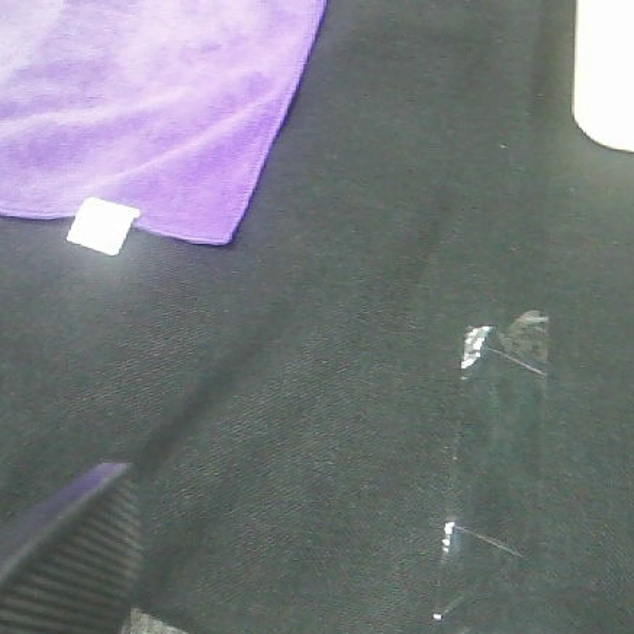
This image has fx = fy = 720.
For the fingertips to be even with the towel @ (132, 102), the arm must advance 15 inches.
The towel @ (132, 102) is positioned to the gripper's left.
